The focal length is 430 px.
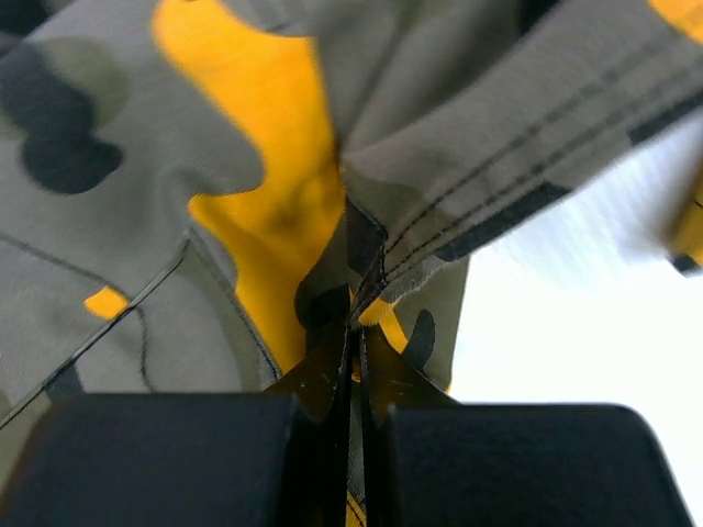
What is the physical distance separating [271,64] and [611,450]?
0.143 meters

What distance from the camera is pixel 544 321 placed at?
157mm

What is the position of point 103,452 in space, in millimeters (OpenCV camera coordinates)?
(-19, 14, 31)

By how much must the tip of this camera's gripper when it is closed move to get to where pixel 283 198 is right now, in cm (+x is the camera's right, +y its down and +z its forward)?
(-2.4, -4.2, 0.1)

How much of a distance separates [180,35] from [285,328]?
10.4 centimetres

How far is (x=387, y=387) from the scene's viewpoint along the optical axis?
3.25 inches

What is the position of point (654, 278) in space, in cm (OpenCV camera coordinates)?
(11.0, 0.5, 15.8)

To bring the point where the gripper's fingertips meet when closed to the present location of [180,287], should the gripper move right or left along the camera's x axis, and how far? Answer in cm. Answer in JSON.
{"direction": "left", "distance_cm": 6.1}

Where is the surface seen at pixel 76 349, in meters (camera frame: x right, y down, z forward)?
(-0.100, 0.030, 0.151)

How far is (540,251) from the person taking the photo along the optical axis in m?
0.154

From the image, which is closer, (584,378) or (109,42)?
(109,42)

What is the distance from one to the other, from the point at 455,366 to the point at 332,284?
54 millimetres

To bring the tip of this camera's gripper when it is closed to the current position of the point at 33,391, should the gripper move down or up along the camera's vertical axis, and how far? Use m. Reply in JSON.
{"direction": "down", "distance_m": 0.026}

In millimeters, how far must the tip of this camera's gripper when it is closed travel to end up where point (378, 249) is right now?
29

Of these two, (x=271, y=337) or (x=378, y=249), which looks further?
(x=271, y=337)

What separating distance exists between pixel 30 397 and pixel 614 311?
21.2 centimetres

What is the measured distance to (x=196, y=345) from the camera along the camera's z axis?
15.4cm

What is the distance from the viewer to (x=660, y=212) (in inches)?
6.07

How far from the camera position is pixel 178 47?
139mm

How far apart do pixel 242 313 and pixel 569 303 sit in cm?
11.9

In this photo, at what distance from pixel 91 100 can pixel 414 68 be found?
0.107m

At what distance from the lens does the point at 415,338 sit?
153 mm

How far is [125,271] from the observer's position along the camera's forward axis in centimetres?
15.1

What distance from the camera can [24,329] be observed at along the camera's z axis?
14.7cm
